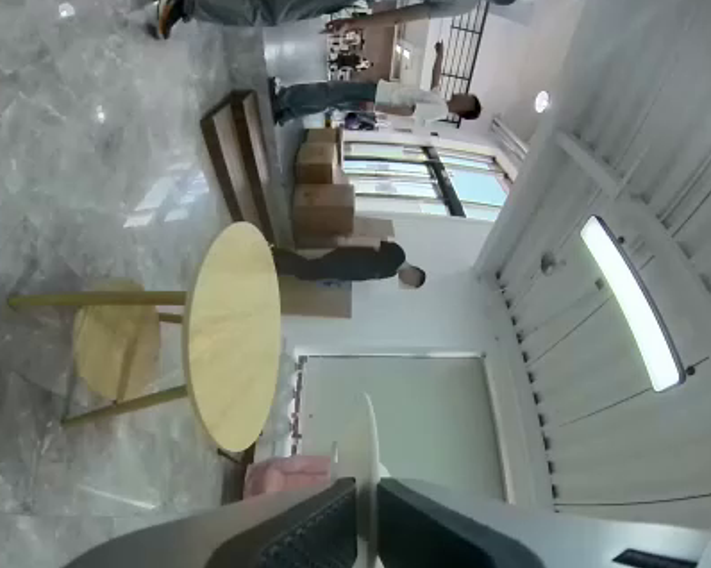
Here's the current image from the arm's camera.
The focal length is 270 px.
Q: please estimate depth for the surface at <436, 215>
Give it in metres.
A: Close to 3.79 m.
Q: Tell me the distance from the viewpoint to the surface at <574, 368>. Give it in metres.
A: 1.58 m from the camera.
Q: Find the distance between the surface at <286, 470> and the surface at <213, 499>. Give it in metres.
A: I'd say 0.51 m.
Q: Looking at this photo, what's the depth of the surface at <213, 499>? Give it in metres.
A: About 1.22 m from the camera.
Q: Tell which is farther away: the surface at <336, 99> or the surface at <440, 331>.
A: My answer is the surface at <440, 331>.
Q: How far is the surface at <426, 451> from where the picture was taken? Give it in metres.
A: It's roughly 1.94 m from the lens.
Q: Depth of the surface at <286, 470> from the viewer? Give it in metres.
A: The camera is 1.44 m from the surface at <286, 470>.
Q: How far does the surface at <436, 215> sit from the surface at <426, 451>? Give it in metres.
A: I'd say 3.08 m.
